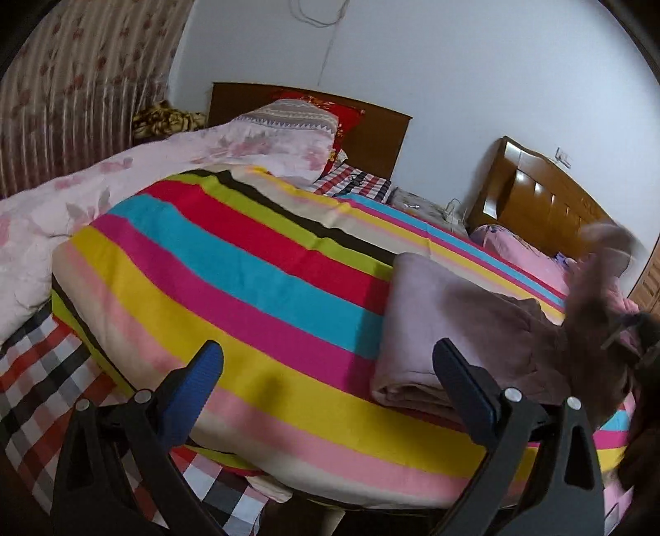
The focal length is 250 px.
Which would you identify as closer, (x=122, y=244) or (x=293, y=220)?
(x=122, y=244)

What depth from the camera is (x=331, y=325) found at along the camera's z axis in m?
0.249

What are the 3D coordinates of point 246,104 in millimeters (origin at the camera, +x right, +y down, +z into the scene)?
(-615, -1241, 1519)

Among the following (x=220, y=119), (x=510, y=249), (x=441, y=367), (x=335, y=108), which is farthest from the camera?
(x=220, y=119)

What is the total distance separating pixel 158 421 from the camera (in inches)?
2.18

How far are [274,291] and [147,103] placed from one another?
2248 millimetres

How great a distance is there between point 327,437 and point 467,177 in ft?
5.773

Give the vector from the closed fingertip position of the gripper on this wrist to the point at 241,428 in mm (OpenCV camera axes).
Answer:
(-62, 75, 17)

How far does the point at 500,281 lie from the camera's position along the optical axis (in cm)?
45.9

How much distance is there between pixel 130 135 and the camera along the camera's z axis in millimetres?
1279

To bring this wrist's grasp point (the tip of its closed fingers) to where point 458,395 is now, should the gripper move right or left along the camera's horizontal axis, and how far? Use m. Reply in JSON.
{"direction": "right", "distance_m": 0.050}

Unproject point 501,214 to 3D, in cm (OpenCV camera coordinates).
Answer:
(109.3, -36.9, 132.4)

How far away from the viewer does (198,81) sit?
4.852ft

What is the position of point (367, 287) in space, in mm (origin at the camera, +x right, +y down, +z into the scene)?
(47, 19, 313)

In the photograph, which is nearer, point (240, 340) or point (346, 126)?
point (240, 340)

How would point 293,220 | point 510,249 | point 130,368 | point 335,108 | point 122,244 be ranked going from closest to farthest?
point 130,368
point 122,244
point 293,220
point 510,249
point 335,108

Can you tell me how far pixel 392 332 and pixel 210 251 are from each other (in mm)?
222

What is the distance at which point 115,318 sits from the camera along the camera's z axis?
0.617ft

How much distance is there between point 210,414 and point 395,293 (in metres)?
0.206

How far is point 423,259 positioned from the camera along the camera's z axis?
1.019 feet

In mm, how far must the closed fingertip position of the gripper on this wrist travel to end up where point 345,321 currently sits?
130

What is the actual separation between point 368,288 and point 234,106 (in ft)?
6.353

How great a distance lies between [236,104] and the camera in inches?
60.20

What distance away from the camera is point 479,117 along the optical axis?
121.0 cm

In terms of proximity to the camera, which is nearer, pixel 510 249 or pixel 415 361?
pixel 415 361

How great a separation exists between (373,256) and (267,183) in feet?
0.884

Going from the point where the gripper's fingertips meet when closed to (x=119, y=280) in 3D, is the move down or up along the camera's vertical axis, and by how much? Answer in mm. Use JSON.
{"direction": "up", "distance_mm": 26}
